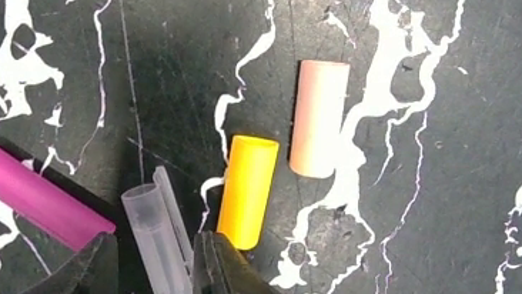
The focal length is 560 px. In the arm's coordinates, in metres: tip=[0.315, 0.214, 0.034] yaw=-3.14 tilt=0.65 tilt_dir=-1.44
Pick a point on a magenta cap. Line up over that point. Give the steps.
Magenta cap: at (43, 199)
Where the gripper would land: (159, 229)
Error right in the picture ~ -0.031 m
Error up in the picture ~ 0.009 m
Picture right, in the arm's axes = (cos(yaw), sin(yaw)) = (cos(-3.14), sin(-3.14)) = (-1.000, -0.002)
Picture up, in the arm's axes = (-sin(yaw), cos(yaw)) = (0.002, -1.000)
Move = error right * picture right + error up * picture up = -0.031 * (-1.000, -0.002) + 0.009 * (0.002, -1.000) = (0.031, -0.009) m
New position = tip + move = (0.315, 0.214) + (0.031, -0.009) = (0.346, 0.205) m
Length of the move = sqrt(0.031**2 + (-0.009)**2) = 0.032 m
Lined up to begin with (within 0.02 m)? 0.032 >= 0.02, so no
